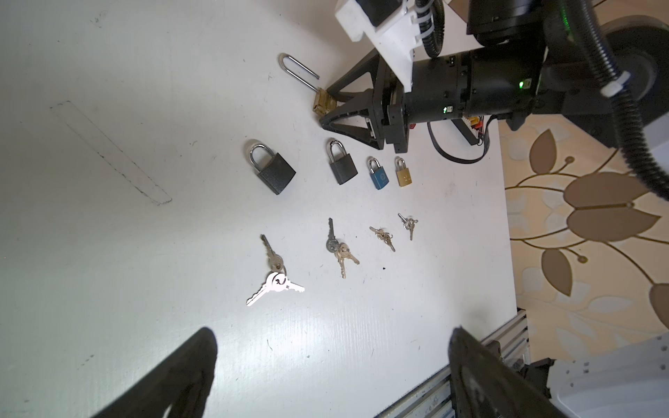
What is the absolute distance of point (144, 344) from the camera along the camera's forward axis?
7.04 inches

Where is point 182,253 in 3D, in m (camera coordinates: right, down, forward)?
(-0.129, 0.035, 0.198)

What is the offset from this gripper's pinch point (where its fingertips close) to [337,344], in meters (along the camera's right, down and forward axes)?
(0.005, 0.102, 0.186)

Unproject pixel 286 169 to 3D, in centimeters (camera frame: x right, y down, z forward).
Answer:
(-5.1, -3.9, 25.2)

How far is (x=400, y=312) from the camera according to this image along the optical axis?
350mm

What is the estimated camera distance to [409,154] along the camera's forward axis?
0.398 meters

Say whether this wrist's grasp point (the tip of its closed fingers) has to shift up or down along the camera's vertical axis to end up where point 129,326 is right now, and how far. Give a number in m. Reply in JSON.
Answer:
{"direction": "down", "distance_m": 0.032}

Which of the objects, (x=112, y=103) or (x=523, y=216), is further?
(x=523, y=216)

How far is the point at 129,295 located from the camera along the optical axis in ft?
0.578

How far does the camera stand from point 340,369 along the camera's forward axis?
0.280 meters

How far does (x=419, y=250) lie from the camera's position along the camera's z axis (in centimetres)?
39.1

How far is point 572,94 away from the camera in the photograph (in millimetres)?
170

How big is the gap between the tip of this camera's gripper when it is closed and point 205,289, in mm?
159

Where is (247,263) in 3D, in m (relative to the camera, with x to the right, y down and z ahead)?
(-0.085, 0.050, 0.228)

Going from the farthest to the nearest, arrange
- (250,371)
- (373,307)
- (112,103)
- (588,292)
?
(588,292) > (373,307) > (250,371) > (112,103)

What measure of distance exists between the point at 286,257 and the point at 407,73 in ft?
0.686

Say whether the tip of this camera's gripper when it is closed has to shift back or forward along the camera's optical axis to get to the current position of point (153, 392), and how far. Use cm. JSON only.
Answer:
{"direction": "back", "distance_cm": 3.0}

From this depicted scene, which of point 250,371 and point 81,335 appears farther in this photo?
point 250,371

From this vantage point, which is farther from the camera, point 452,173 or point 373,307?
point 452,173

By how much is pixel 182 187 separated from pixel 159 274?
69mm

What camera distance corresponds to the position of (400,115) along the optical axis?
0.720ft

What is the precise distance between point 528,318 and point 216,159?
84.3 centimetres

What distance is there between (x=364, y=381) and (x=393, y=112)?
0.303 meters

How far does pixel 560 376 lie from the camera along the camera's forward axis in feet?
1.070

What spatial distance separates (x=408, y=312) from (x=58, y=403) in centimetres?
36.4

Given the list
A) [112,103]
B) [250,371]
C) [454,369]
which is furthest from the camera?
[250,371]

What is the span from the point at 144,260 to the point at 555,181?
0.851 metres
